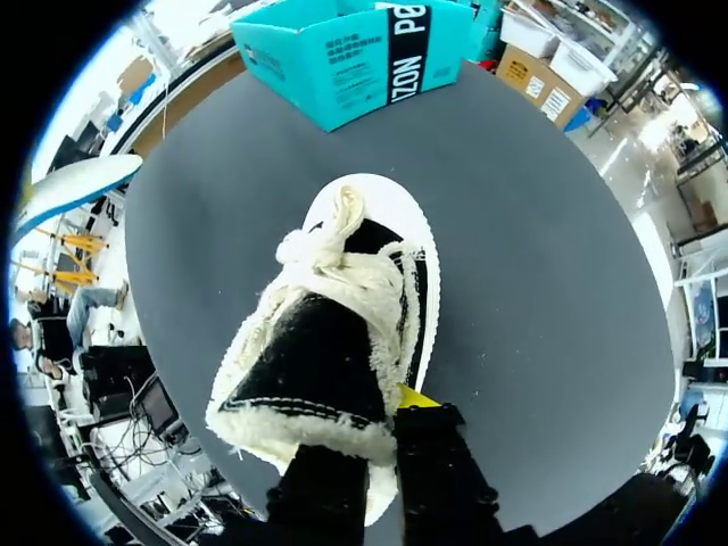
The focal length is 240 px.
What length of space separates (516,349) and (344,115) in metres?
0.313

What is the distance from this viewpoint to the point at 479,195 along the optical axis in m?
0.221

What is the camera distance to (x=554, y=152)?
23.3 cm

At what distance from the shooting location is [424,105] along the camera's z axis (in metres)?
0.243

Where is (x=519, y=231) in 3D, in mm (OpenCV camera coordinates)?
(146, -61, 214)

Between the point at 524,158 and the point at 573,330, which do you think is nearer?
the point at 573,330

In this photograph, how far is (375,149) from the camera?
23.1 cm

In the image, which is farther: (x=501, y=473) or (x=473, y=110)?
(x=473, y=110)

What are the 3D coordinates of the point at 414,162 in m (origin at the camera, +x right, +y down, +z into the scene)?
(0.037, -0.136, 0.227)

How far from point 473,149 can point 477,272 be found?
5.94 inches

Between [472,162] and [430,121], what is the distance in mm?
78

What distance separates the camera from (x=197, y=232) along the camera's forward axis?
224 millimetres

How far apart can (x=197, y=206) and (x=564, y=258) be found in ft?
1.482

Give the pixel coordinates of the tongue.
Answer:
[313,364]

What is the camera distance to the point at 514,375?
194mm

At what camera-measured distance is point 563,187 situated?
224 mm

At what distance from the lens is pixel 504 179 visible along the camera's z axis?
0.734ft
